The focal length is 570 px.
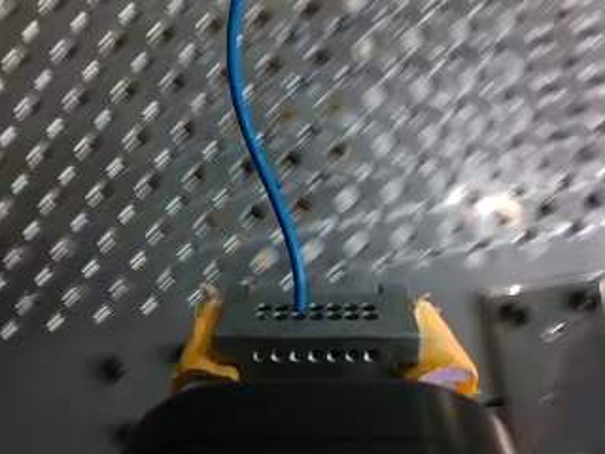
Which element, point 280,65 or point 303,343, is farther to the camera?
point 280,65

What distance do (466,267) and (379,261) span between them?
0.04 metres

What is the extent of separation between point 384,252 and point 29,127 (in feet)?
0.51

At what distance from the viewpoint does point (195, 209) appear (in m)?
0.24

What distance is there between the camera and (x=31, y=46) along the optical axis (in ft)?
0.76

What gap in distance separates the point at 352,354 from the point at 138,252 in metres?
0.15

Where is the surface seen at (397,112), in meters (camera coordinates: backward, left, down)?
(-0.235, -0.039, -0.047)

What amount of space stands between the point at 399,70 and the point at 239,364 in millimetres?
162

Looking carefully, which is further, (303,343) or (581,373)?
(581,373)

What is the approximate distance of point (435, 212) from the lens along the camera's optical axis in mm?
237

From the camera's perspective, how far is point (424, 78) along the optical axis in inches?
9.21

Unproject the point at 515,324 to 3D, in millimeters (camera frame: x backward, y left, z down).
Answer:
(-235, -88, 40)

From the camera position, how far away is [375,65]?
23.4cm

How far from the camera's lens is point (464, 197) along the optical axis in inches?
9.31

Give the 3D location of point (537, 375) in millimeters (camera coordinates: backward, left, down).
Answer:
(-236, -98, 62)

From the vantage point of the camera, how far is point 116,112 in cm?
23.4

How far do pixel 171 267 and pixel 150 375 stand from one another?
0.154 feet

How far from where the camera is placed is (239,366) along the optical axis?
0.360ft

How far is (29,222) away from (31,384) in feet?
0.23

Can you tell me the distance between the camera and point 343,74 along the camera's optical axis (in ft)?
0.77
